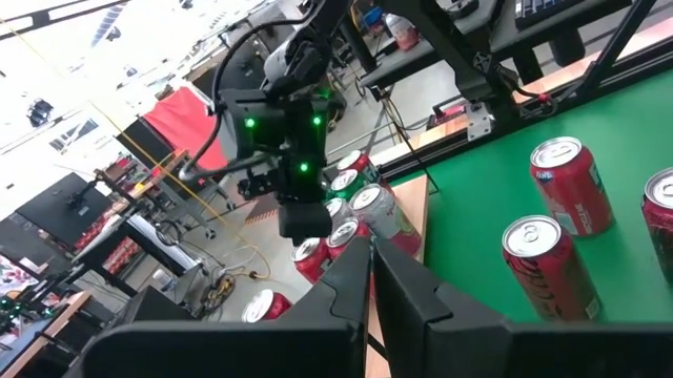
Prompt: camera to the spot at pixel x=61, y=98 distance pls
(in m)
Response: approx. 4.665m

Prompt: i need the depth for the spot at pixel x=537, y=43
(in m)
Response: approx. 0.858m

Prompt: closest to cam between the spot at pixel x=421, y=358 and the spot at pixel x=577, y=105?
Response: the spot at pixel x=421, y=358

